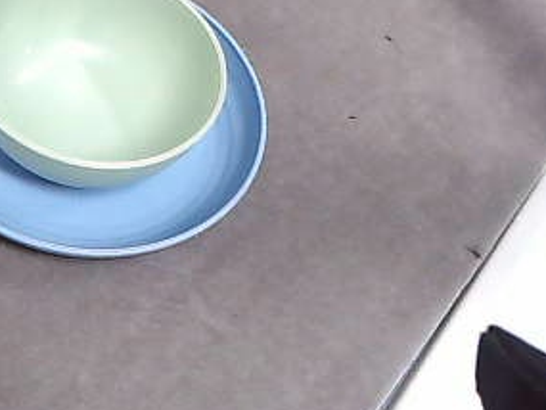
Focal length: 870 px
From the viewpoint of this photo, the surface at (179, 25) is 476 mm away.
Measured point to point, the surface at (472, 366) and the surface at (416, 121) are 160 mm apart.
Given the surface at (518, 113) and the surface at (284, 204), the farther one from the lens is the surface at (518, 113).
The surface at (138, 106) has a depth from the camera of 487 mm.
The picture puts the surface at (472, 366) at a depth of 475 mm.
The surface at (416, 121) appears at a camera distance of 559 mm.
